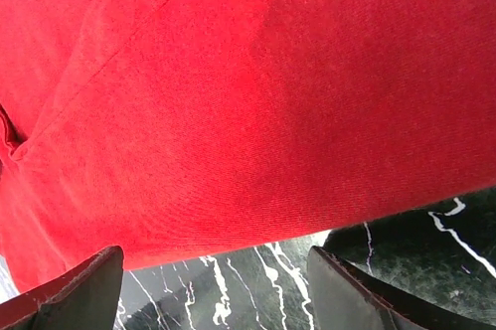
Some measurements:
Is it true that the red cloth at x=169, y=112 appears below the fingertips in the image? no
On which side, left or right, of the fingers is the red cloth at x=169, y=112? left
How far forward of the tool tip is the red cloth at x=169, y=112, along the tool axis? 64 mm
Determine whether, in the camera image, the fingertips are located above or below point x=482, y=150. below
